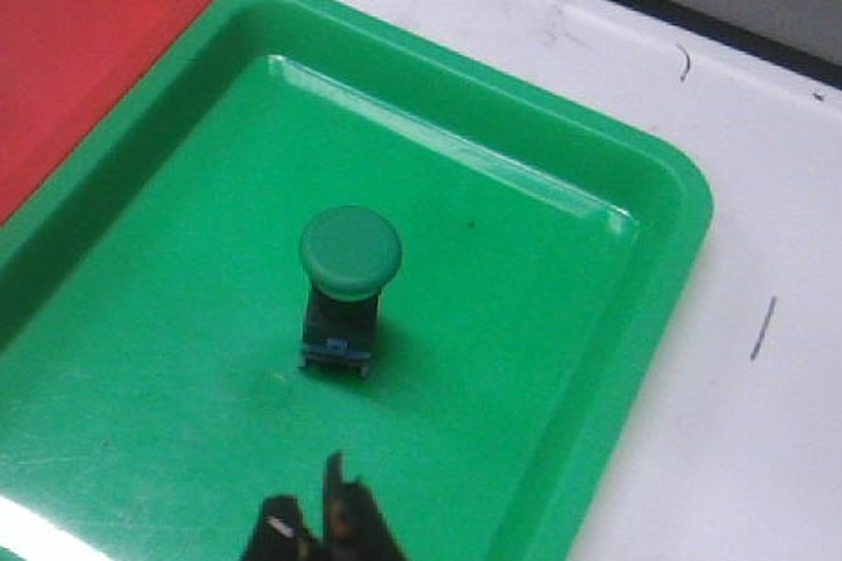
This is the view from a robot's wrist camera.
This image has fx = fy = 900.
How distant is the green button at 351,250 from the red tray at 33,6?
Answer:
26.6 cm
What gripper opening do I need for the green button?
Answer:
3.6 cm
Which is nearer to us in this shot, the red tray or the green button?
Answer:
the green button
